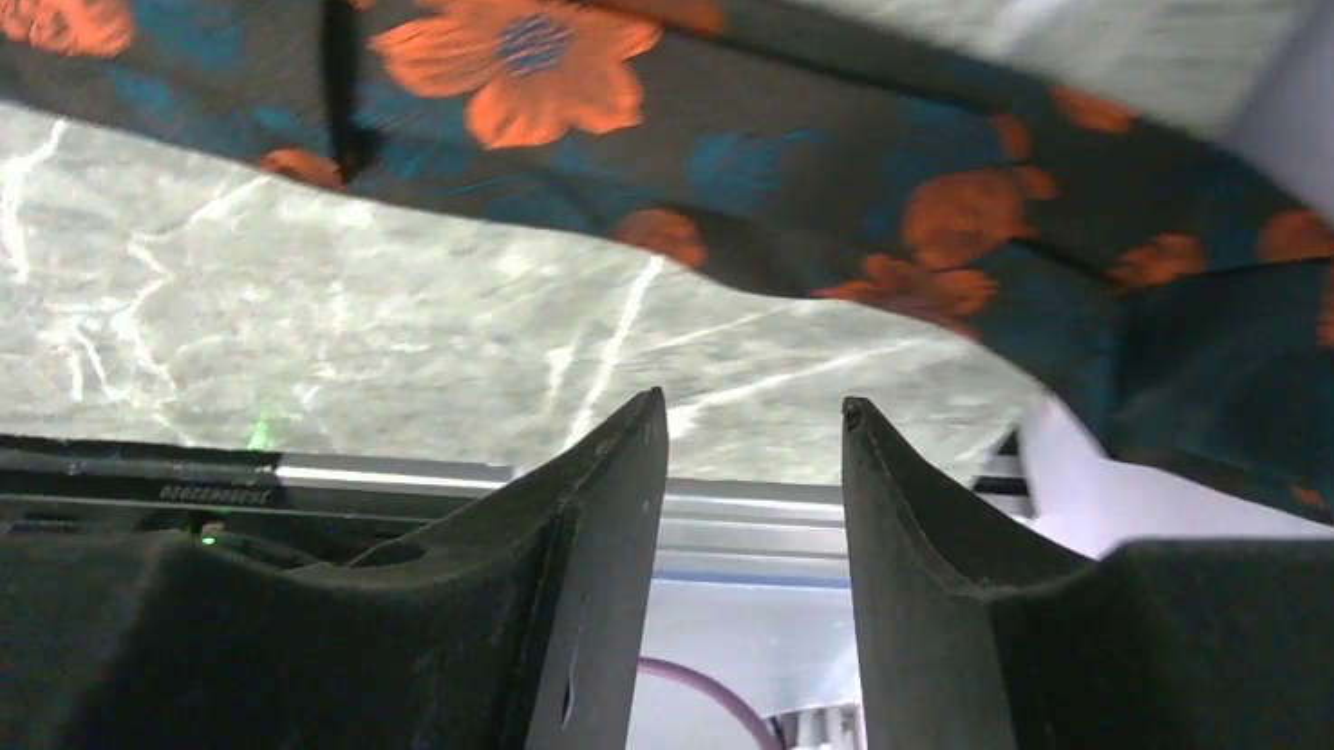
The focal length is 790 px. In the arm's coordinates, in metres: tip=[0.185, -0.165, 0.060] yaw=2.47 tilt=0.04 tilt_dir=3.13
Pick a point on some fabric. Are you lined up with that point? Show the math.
Fabric: at (449, 62)
Where the gripper would land: (750, 259)
Gap right in the picture ≈ -0.051 m
Gap up in the picture ≈ 0.051 m
Picture right, in the arm's axes = (cos(yaw), sin(yaw)) = (cos(2.47), sin(2.47)) = (-0.783, 0.622)
Picture up, in the arm's axes = (-sin(yaw), cos(yaw)) = (-0.622, -0.783)
Move = gap right * picture right + gap up * picture up = -0.051 * (-0.783, 0.622) + 0.051 * (-0.622, -0.783) = (0.008, -0.072) m
Goal = tip + move = (0.185, -0.165) + (0.008, -0.072) = (0.193, -0.237) m
Length of the move = sqrt(0.008^2 + (-0.072)^2) = 0.072 m
Lined up (within 0.02 m)? 0.072 >= 0.02, so no
